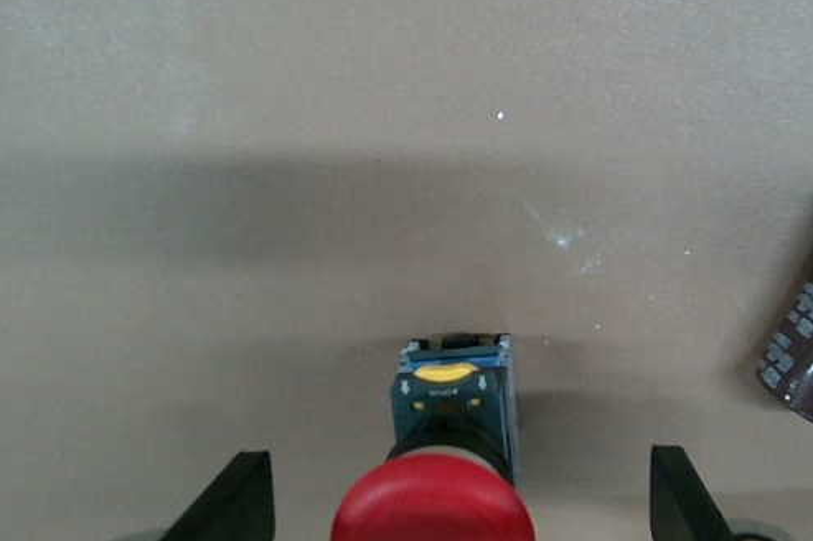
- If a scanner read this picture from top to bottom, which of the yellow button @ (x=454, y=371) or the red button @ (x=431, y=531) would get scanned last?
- the red button
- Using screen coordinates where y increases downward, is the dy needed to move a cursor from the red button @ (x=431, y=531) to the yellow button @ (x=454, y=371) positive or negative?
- negative
